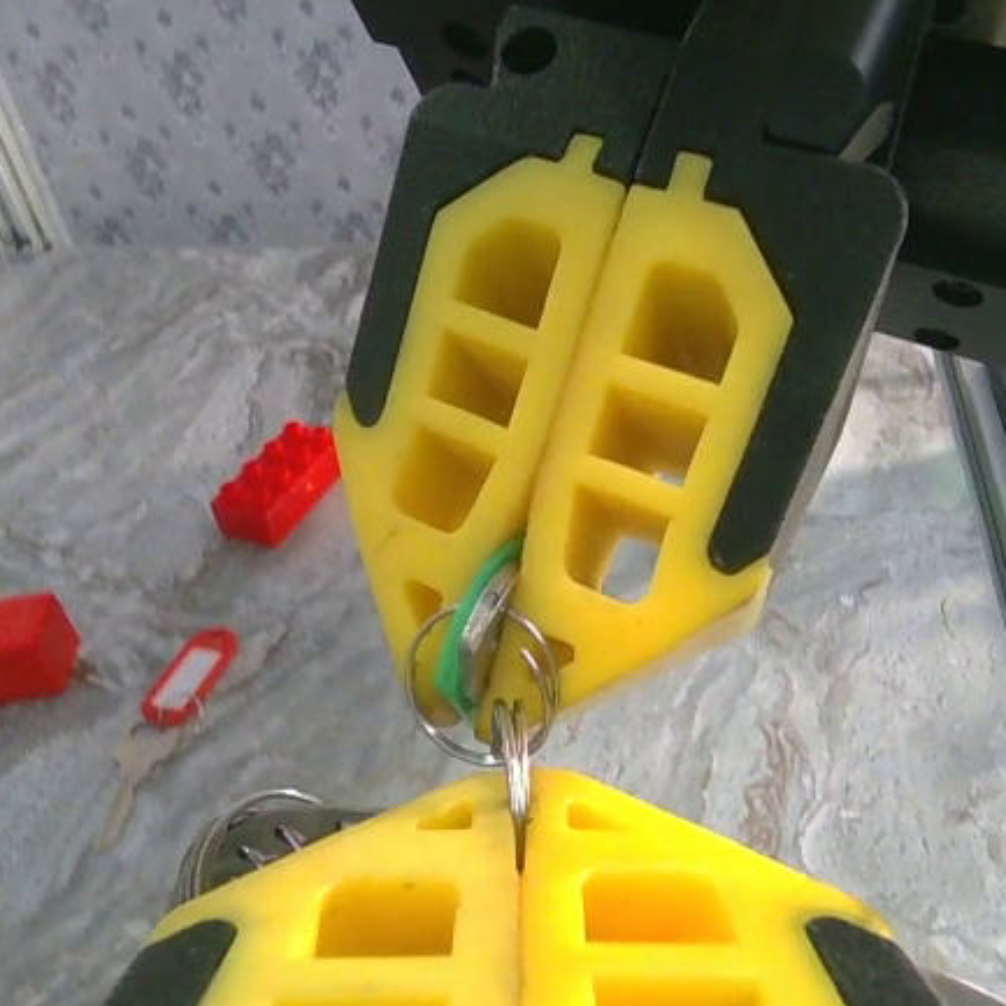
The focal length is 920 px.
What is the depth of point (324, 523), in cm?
41.4
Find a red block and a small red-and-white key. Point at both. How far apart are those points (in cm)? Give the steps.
Red block: at (3, 651), depth ≈ 33.3 cm
Small red-and-white key: at (203, 658), depth ≈ 35.5 cm
Offset in the image plane ≈ 6.7 cm
Depth offset = 35.5 − 33.3 = 2.2 cm
Total distance = √(offset in the image plane² + depth offset²) = √(6.7² + 2.2²) = 7.1 cm
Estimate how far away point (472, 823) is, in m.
0.080
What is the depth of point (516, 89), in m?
0.096
